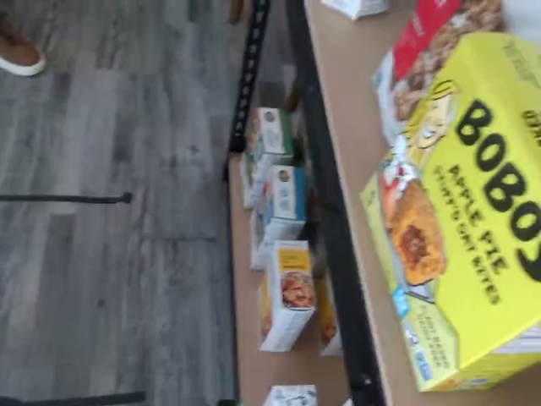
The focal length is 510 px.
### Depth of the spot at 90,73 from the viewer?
About 1.483 meters.

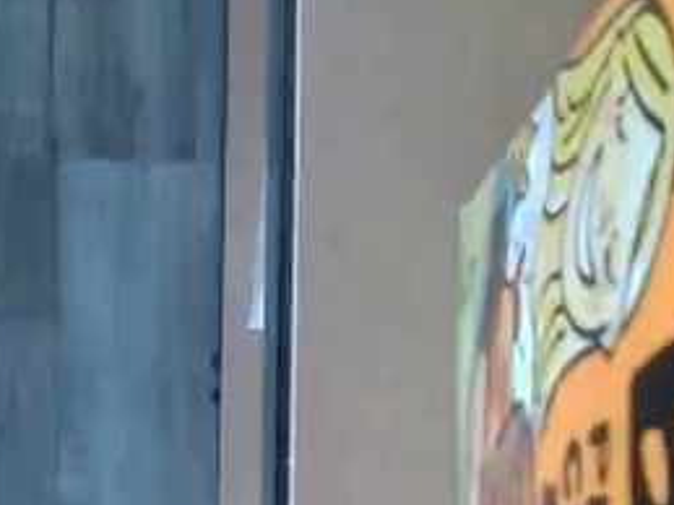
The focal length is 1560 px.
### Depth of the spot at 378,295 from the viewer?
About 0.258 meters.

